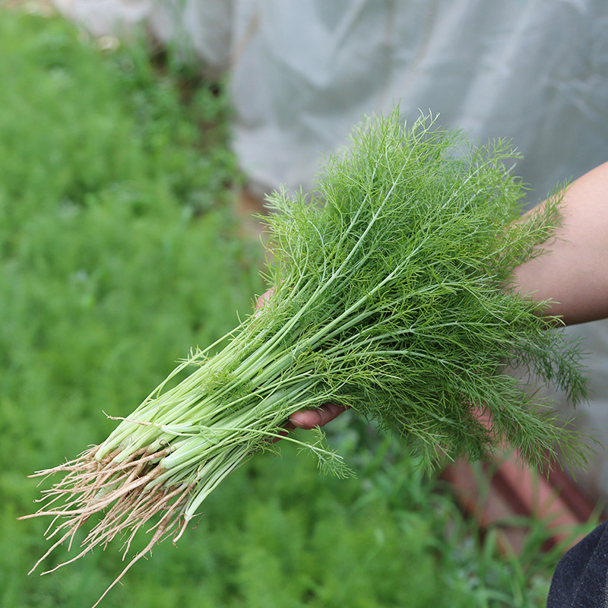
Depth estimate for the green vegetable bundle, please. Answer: Approximately 59.7 cm.
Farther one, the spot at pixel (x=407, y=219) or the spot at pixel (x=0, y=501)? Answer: That would be the spot at pixel (x=0, y=501).
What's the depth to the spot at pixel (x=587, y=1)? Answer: Estimated at 74.8 cm.
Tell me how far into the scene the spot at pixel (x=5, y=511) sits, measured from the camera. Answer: Depth: 74.5 cm.
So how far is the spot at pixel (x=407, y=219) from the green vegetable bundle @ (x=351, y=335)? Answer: approx 9.0 cm
